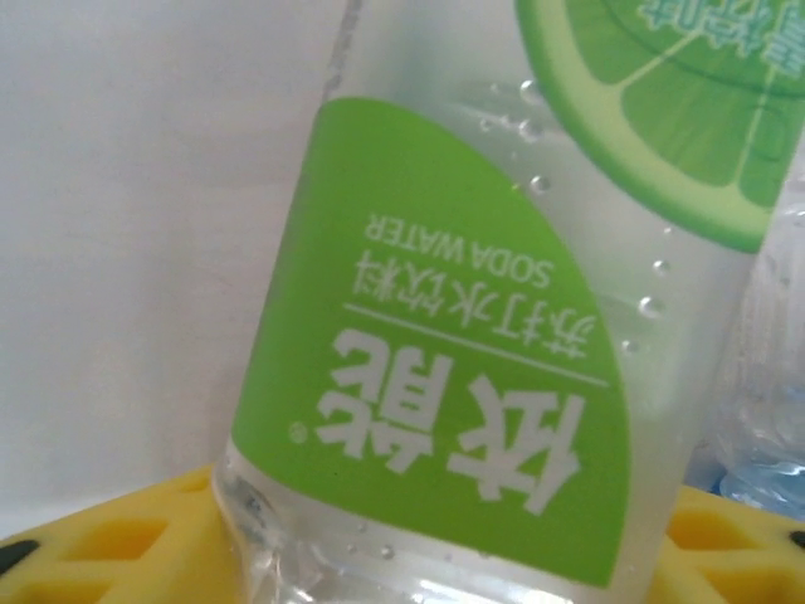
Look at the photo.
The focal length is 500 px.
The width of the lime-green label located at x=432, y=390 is 1.5 in.
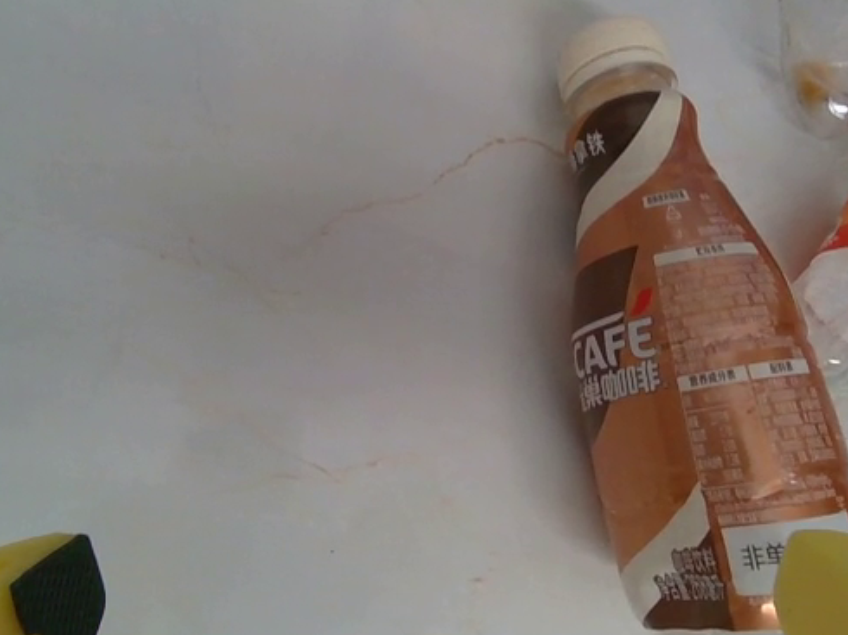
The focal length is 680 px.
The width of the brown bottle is 2.1 in.
